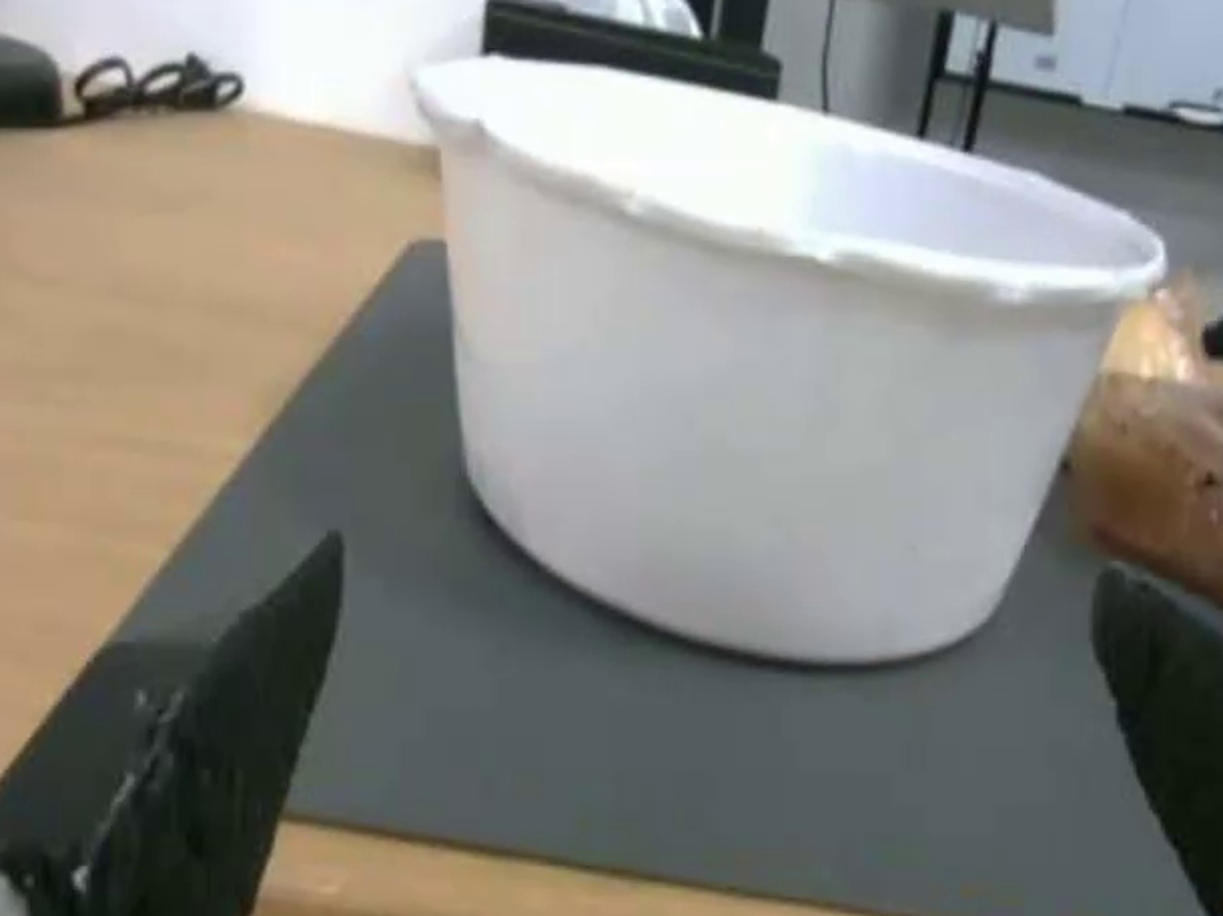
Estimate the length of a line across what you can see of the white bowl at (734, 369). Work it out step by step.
Physical size ≈ 17.3 cm
Edges: (452, 292), (1057, 458)
Size in pixels = √((1057 - 452)² + (458 - 292)²) = 627 px
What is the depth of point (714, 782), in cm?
23.9
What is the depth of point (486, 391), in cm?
27.4
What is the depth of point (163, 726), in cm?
8.7
